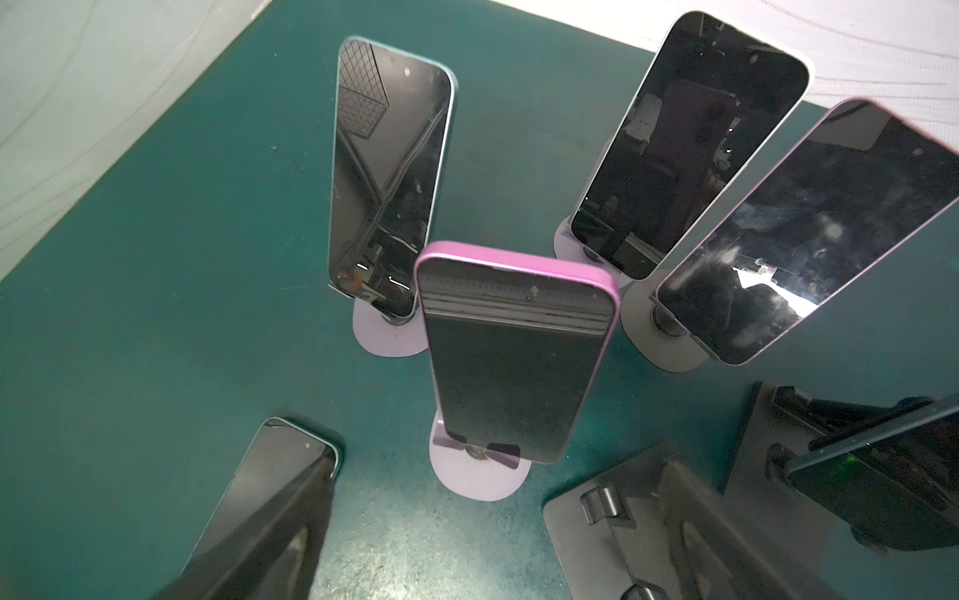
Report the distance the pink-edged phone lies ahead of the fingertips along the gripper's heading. 0.050 m
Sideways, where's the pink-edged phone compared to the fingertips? 0.009 m right
